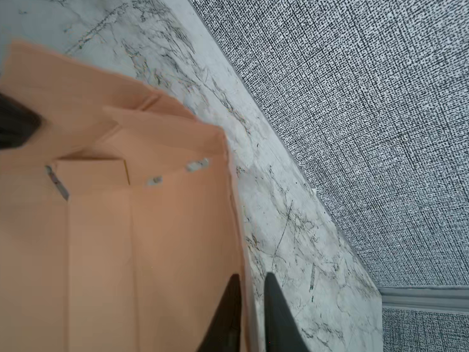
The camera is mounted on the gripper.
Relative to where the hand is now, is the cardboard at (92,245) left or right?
Left.

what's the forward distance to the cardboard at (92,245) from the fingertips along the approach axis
59 mm.

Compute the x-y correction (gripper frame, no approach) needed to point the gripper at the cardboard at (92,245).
Left by 129 mm / down by 38 mm.

